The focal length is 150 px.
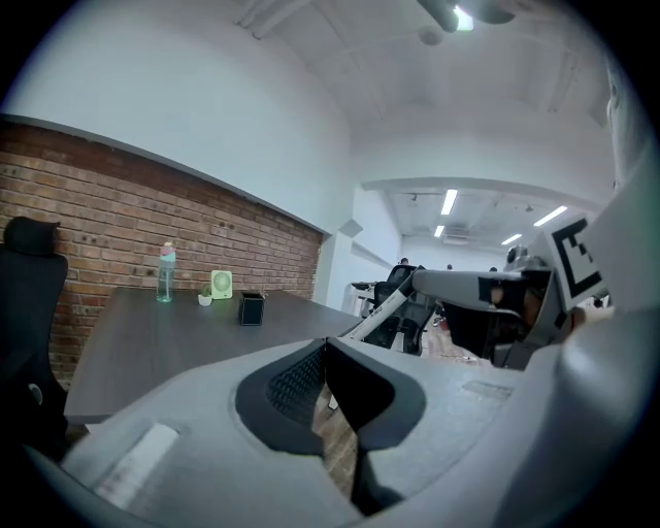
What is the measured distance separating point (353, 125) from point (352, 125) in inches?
0.63

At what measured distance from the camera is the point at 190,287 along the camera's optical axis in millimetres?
768

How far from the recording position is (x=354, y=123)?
184.1cm

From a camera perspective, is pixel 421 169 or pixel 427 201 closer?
pixel 421 169

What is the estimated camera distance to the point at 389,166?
1611 mm

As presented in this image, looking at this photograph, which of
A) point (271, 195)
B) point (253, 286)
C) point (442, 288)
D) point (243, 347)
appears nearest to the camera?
point (442, 288)

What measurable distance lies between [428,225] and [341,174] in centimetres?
451.8

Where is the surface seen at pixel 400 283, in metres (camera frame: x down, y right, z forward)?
(0.160, 0.539, 1.094)

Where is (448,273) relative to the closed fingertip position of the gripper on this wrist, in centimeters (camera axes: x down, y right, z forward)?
(-4.2, 10.3, 1.4)

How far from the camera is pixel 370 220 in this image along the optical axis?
2.754m

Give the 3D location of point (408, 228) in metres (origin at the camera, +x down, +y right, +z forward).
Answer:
(-1.227, 2.970, 5.305)

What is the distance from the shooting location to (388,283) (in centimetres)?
112.1

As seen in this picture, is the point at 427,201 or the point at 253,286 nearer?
the point at 253,286

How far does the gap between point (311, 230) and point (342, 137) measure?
4.419 feet

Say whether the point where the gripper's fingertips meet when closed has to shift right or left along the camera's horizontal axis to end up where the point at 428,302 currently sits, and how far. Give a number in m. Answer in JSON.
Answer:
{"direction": "right", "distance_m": 0.742}

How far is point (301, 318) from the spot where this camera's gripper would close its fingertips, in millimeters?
757

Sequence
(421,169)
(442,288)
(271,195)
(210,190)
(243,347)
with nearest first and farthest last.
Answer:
(442,288) → (243,347) → (210,190) → (271,195) → (421,169)

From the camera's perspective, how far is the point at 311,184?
4.543 feet

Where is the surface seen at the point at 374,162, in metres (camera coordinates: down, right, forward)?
(-1.241, 0.582, 1.712)

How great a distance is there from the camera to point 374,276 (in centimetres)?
392.8

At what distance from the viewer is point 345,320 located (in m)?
0.898

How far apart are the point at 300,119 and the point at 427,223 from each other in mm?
5174

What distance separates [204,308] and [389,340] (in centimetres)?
126.7

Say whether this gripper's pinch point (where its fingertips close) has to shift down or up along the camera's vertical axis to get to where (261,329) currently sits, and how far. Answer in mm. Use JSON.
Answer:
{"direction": "down", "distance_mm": 228}

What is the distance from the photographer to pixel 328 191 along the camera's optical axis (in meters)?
1.620

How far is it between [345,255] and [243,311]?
1545 mm
